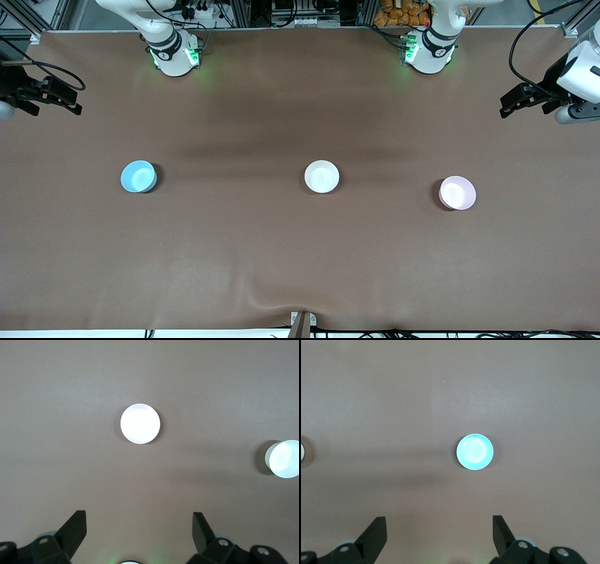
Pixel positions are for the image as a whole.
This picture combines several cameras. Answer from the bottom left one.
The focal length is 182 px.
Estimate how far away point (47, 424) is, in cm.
59.8
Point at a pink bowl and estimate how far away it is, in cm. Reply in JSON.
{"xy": [140, 423], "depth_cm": 58.6}
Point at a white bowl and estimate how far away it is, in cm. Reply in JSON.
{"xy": [282, 458], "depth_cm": 56.3}
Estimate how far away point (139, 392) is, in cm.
57.0
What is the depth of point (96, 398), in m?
0.577
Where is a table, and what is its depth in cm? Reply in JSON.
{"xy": [56, 410], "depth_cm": 58.8}
